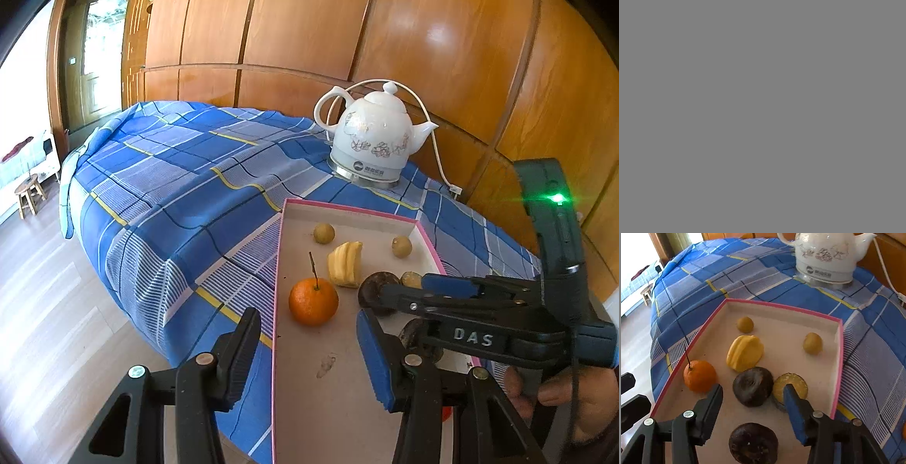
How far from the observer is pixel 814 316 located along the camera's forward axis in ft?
0.61

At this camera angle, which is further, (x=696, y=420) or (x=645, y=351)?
(x=645, y=351)

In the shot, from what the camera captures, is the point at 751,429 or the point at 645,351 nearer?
the point at 751,429

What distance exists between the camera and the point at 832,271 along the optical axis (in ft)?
0.76

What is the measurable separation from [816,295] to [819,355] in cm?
13.8

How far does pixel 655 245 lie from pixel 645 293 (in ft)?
3.13

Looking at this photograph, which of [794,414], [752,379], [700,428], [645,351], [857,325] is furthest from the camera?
[645,351]

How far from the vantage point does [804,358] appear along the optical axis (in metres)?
0.18

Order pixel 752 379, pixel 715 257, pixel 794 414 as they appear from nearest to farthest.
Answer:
pixel 794 414, pixel 752 379, pixel 715 257

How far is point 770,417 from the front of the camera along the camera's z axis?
5.56 inches

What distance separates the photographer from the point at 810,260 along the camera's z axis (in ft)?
0.77

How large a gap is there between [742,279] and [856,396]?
0.31 meters

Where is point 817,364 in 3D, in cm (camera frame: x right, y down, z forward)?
(6.8, 2.0, 17.0)

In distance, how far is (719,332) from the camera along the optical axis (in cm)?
21.5

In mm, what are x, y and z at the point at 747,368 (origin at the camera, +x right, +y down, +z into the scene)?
(-20, 25, 169)

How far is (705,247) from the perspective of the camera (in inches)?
22.34

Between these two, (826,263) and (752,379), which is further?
(826,263)

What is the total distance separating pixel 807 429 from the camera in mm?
69

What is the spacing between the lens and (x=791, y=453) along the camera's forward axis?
4.54 inches

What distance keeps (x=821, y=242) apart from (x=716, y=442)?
1.161 ft

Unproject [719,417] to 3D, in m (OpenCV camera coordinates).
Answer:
(-0.049, 0.080, 0.146)

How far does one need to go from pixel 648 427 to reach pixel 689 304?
289 millimetres

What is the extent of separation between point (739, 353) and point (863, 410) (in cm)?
15.8
